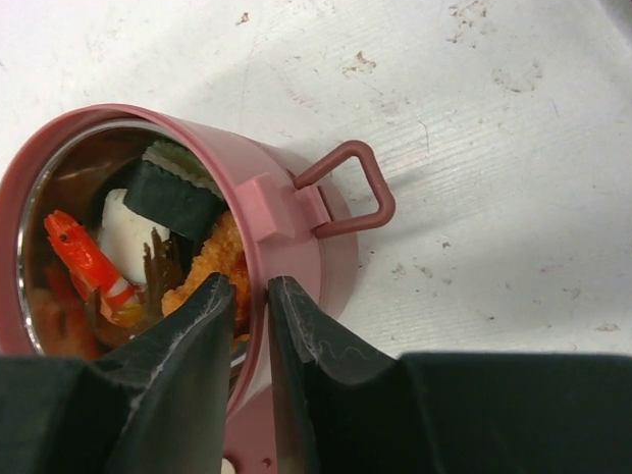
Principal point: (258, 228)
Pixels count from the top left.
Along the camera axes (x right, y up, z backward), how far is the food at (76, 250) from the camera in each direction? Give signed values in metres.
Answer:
(-0.082, -0.010, -0.199)
